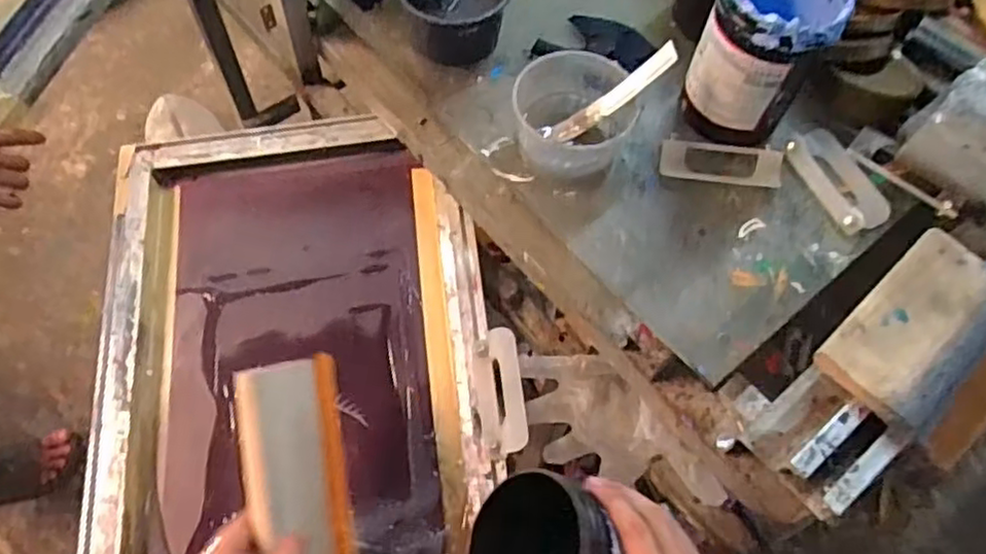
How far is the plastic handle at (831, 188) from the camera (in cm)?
70.4
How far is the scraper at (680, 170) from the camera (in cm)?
70.8
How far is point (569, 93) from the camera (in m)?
0.655
